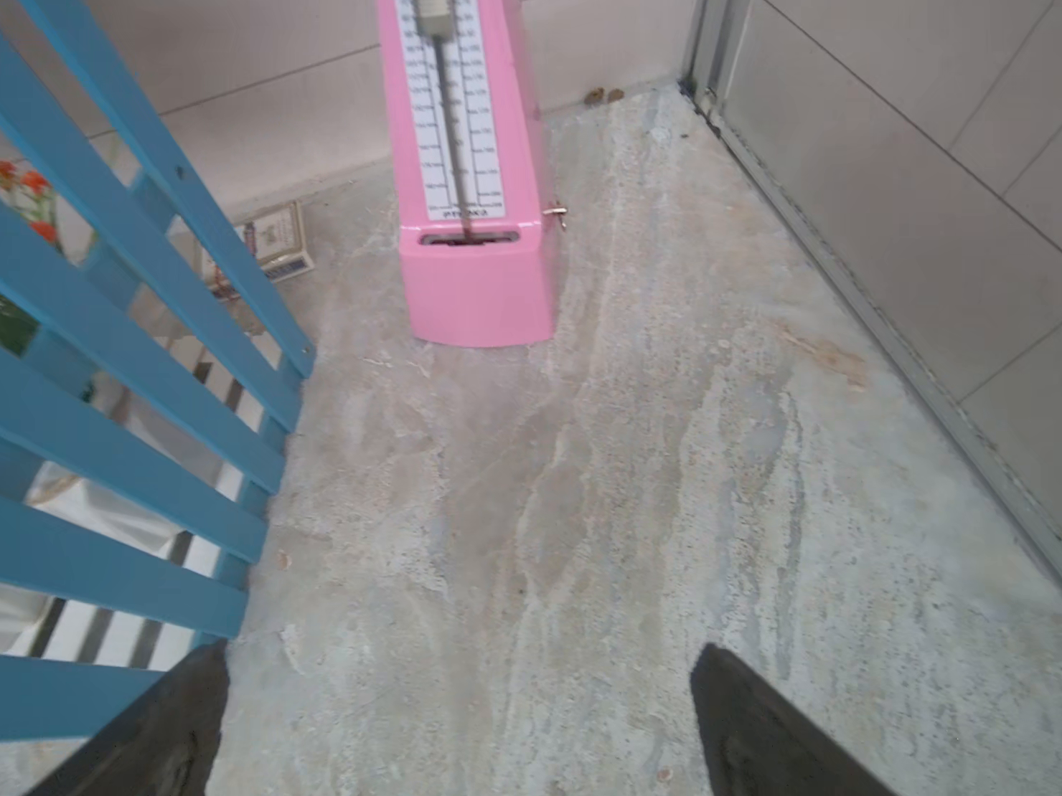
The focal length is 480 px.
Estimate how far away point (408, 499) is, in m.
0.269
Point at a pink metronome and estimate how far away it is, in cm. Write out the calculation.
Pixel: (469, 160)
Edge pixels: (391, 146), (538, 132)
Apparent size = sqrt((538 - 391)**2 + (146 - 132)**2) = 148 px
Actual size ~ 7.1 cm
Depth = focal length * actual size / apparent size = 480 * 7.1 / 148 = 23.0 cm
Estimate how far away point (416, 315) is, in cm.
30.1
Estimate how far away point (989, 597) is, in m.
0.200
